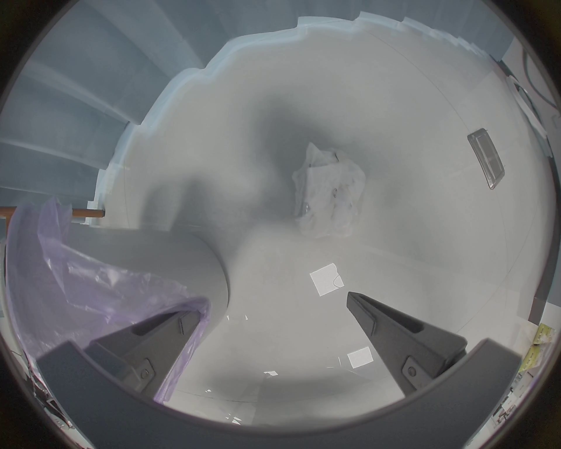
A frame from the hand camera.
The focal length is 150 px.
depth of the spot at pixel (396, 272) 17.5 cm
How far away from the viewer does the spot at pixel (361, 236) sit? 18.8 cm
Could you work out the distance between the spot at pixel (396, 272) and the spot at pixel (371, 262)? 4.3 cm
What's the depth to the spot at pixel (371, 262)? 18.4 cm
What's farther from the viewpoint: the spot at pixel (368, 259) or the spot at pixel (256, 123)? The spot at pixel (256, 123)
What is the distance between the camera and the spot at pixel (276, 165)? 21.1 cm
